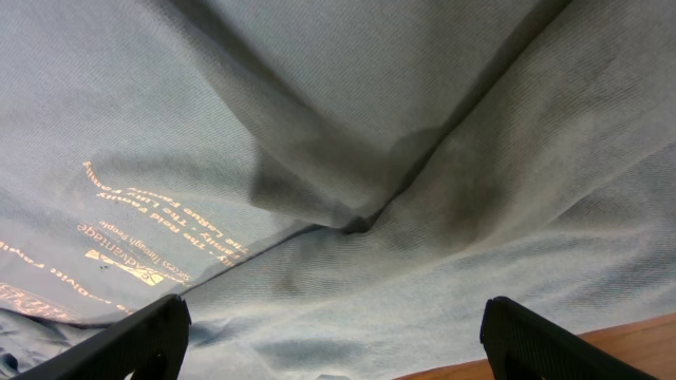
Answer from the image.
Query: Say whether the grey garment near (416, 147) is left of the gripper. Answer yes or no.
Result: No
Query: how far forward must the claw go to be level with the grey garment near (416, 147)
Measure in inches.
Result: 1.5 in or so.
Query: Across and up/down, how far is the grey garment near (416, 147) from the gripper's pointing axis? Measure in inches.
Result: Move 1.1 in right and 1.4 in up.
